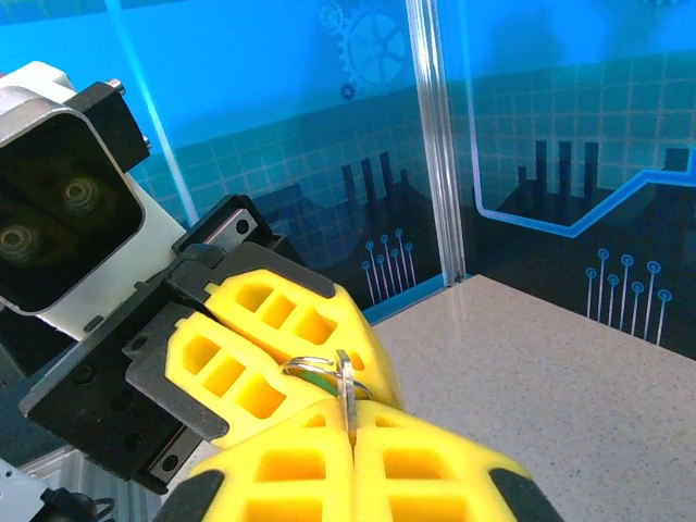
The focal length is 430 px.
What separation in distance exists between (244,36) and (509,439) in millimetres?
695

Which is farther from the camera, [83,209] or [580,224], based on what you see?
[580,224]

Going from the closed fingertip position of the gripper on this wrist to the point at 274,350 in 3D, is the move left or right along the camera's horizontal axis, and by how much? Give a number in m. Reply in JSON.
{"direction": "left", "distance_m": 0.021}

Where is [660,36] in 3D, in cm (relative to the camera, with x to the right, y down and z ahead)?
(36.7, -27.0, 49.7)

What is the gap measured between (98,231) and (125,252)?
28mm

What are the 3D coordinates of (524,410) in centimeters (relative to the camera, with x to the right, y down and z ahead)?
(23.6, 19.6, 57.1)

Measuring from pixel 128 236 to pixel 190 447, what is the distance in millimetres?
82

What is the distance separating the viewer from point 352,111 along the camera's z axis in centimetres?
78.1

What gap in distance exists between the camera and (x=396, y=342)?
773 mm

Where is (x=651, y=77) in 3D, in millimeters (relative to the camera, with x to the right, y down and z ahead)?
(373, -231, 519)

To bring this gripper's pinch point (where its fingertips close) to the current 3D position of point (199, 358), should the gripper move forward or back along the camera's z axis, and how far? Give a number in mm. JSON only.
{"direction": "forward", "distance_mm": 26}

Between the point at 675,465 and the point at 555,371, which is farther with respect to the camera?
the point at 555,371

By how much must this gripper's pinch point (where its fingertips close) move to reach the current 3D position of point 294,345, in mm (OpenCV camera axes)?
(-16, -13, 20)

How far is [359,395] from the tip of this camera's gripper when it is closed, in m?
0.009

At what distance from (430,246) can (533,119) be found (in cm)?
35.4

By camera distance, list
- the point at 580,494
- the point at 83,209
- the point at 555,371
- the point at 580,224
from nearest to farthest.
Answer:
the point at 83,209, the point at 580,494, the point at 555,371, the point at 580,224

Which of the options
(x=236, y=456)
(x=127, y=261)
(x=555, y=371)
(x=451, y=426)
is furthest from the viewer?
(x=555, y=371)

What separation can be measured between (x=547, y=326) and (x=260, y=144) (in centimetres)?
57.8

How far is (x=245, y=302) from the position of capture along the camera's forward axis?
0.419 ft

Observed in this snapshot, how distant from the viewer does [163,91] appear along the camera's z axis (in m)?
0.627

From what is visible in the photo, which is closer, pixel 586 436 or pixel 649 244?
pixel 586 436

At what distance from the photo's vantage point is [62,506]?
0.396 meters

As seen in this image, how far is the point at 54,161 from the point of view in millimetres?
101

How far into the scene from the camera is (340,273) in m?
0.864

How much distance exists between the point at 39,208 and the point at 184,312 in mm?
45

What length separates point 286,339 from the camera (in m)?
0.114

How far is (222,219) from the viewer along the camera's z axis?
0.163 meters
